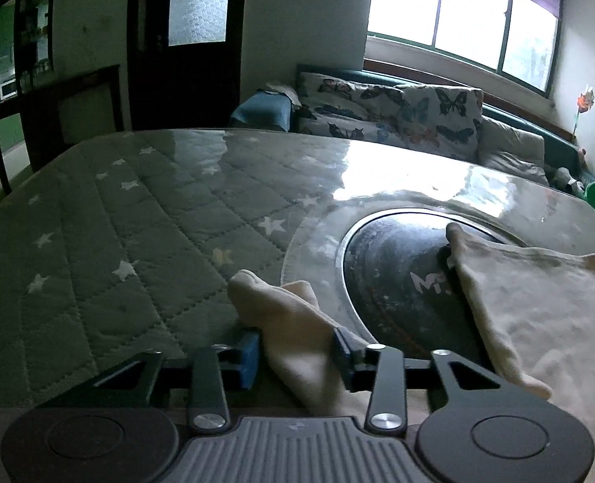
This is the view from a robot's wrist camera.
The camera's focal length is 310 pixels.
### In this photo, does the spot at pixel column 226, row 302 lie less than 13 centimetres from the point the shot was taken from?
no

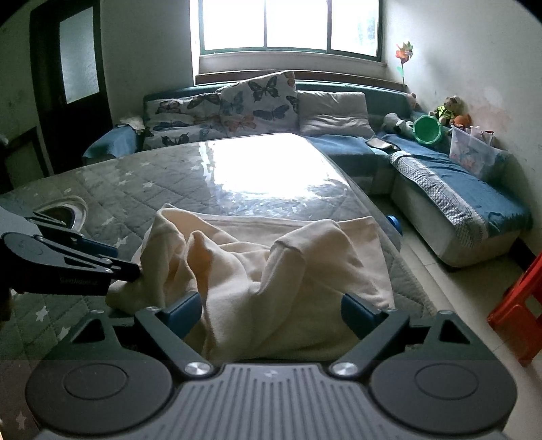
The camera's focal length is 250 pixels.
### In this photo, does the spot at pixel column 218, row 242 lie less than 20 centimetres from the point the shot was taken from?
no

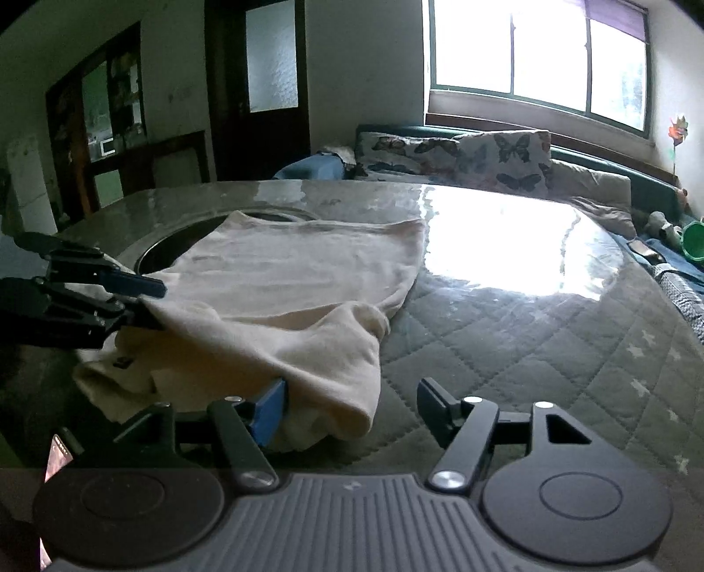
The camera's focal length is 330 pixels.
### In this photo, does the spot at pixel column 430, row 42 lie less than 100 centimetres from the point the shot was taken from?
no

